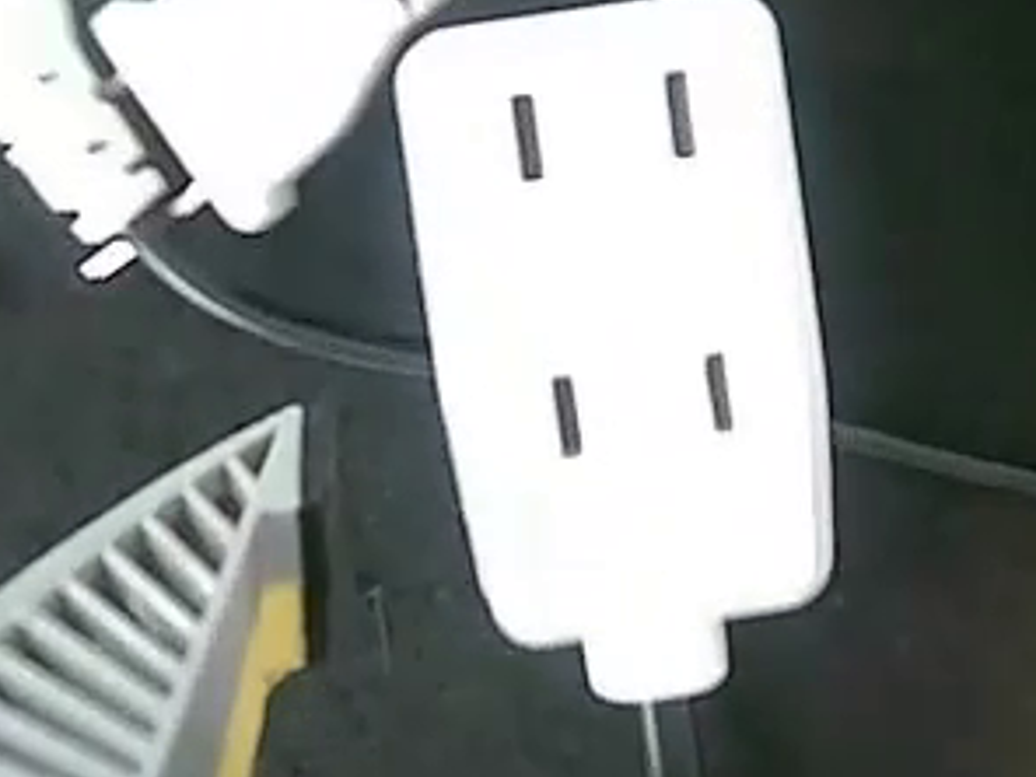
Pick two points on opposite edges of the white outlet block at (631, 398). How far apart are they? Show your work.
True size: about 5.5 cm
Endpoints: (580, 8), (672, 699)
Size in the image = sqrt((672 - 580)^2 + (699 - 8)^2) = 697 px
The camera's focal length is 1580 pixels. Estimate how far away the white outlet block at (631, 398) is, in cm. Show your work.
Depth = focal length * true size / size in the image = 1580 * 5.5 / 697 = 12.5 cm
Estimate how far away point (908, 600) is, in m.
0.149
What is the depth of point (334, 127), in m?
0.139
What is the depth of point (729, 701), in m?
0.152
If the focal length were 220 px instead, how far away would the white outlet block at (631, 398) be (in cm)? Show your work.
Depth = focal length * true size / size in the image = 220 * 5.5 / 697 = 1.7 cm
